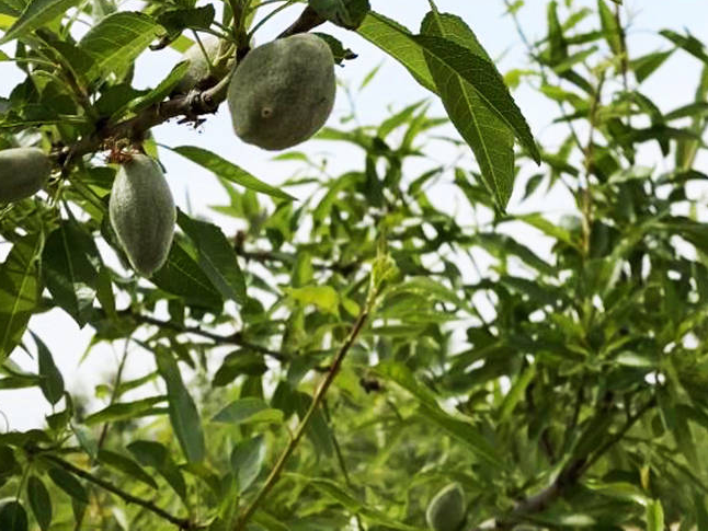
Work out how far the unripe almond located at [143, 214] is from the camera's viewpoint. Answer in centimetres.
50.4 cm
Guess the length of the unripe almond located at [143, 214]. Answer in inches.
1.4 in
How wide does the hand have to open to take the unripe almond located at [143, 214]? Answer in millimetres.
20 mm
